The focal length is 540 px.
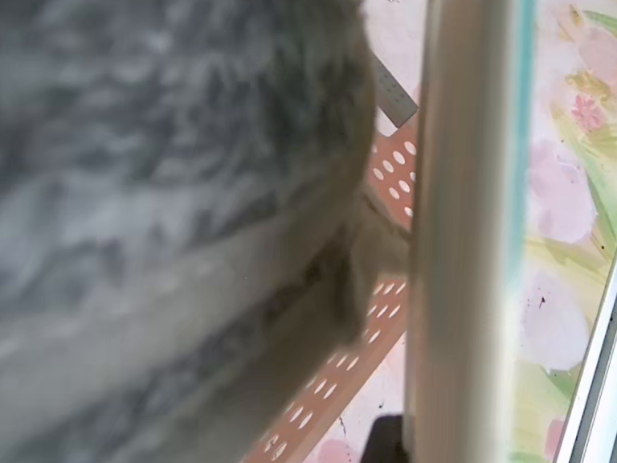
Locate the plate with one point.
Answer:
(473, 170)

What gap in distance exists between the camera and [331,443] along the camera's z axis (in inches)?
12.59

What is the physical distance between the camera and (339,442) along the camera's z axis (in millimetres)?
320

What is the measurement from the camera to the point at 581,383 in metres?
0.35

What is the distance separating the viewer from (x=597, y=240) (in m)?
0.38

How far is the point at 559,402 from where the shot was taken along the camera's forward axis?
0.35m

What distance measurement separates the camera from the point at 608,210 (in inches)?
15.05

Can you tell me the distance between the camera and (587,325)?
0.36m

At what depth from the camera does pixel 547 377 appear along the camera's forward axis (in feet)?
1.16

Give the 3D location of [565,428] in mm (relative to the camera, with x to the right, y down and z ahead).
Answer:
(168, 120, 348)
